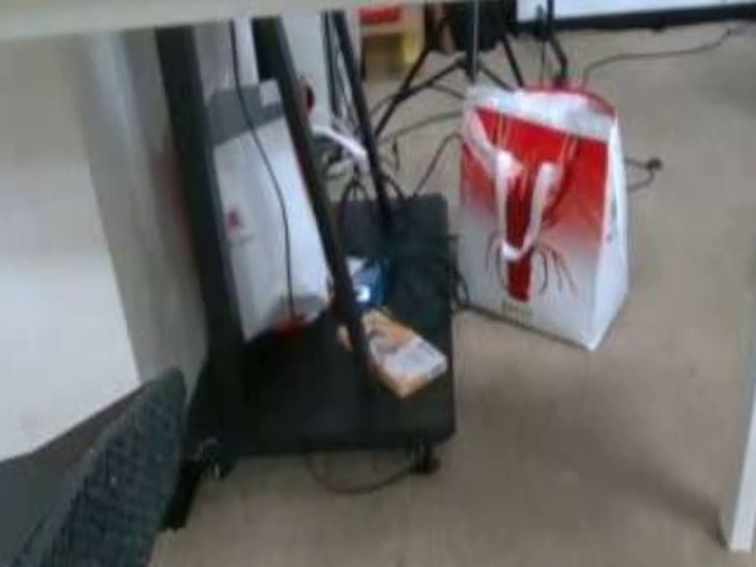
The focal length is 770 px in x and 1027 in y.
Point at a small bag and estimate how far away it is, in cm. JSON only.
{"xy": [541, 149], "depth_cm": 129.9}
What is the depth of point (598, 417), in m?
1.203
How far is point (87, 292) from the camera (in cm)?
96.8
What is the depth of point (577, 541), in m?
1.035
